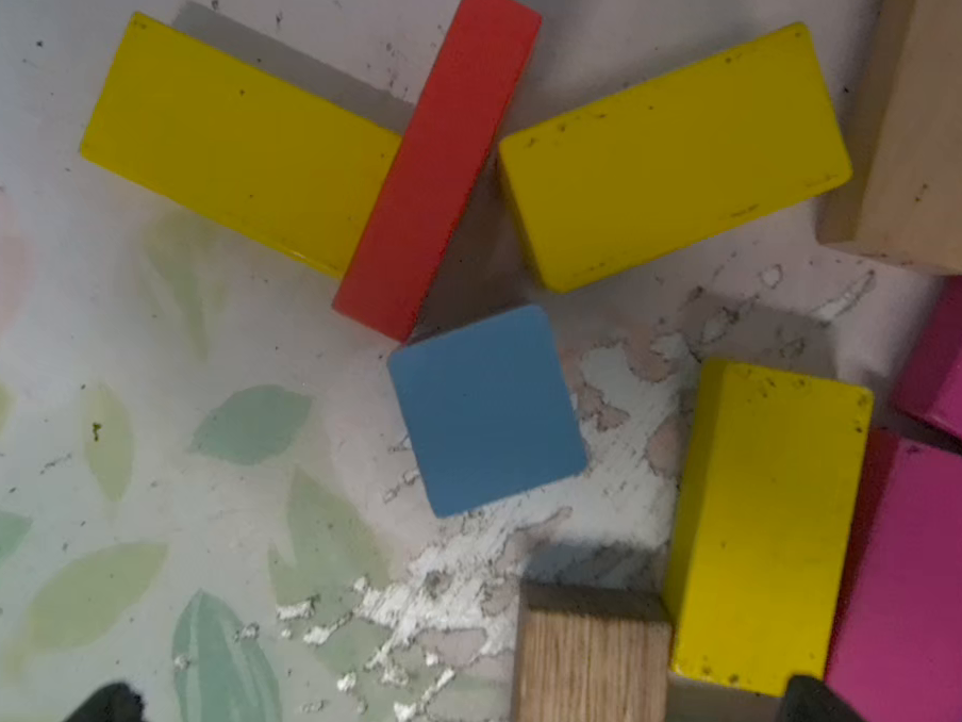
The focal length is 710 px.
[request] If the gripper were directly over the red block seen at (448, 142) but should be over the yellow block seen at (249, 150), which way should it shift to correct the error, right or left?
[reply] left
[request] On a mirror-reversed display of this view, which side of the red block seen at (448, 142) would the yellow block seen at (249, 150) show up on, right or left?
[reply] right
